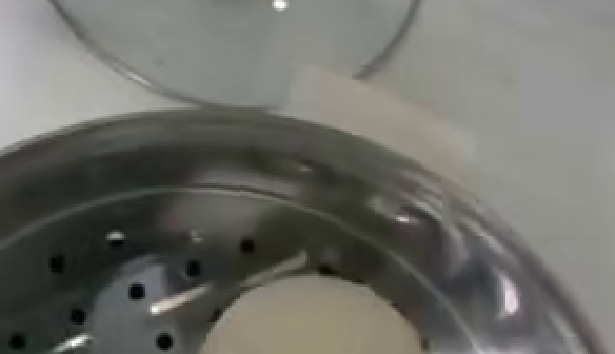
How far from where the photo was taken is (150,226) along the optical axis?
0.273 m

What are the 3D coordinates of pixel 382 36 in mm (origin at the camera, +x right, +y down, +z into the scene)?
(51, -95, 492)

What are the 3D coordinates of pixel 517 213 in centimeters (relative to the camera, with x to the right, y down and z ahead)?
(14.3, 2.6, 47.8)

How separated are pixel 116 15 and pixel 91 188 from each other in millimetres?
220

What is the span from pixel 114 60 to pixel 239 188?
0.684ft

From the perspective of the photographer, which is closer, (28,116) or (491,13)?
(28,116)

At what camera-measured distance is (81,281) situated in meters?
0.267

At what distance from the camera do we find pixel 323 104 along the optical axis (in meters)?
0.463

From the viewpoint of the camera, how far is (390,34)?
0.494 meters

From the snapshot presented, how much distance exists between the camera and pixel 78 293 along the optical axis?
10.50 inches

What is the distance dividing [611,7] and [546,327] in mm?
364

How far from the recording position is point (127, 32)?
45.0cm

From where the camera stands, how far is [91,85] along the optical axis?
17.32 inches

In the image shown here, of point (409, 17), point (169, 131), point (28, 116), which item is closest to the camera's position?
point (169, 131)

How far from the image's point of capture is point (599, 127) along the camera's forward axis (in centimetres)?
51.4

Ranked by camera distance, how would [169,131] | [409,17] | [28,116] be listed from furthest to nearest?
[409,17]
[28,116]
[169,131]

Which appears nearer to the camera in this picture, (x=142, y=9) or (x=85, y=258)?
(x=85, y=258)

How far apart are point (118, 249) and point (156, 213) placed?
0.068ft

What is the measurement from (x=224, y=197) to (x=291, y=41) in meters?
0.224

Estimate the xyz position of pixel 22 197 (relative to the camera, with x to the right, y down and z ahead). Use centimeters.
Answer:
(-10.7, 0.8, 25.5)

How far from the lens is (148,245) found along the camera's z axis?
273mm

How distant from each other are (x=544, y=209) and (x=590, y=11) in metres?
0.162

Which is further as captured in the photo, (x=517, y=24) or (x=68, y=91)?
(x=517, y=24)
